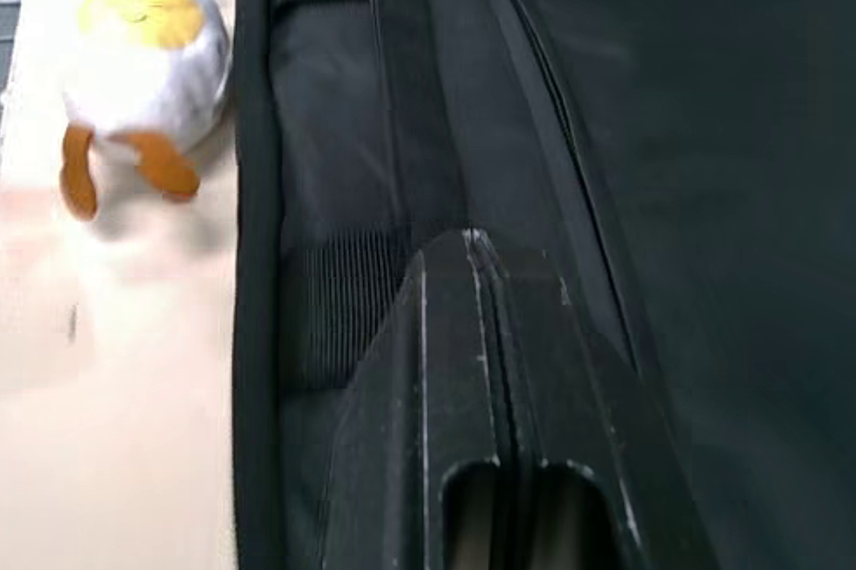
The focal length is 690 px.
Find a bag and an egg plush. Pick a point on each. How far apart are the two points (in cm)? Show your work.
Bag: pixel (605, 302), depth ≈ 19.8 cm
Egg plush: pixel (147, 63), depth ≈ 23.3 cm
Gap in the image plane ≈ 16.5 cm
Depth gap = 23.3 − 19.8 = 3.5 cm
Total distance = √(gap in the image plane² + depth gap²) = √(16.5² + 3.5²) = 16.9 cm
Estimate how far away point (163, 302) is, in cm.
20.5
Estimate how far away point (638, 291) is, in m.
0.199
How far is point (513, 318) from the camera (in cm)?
7.1
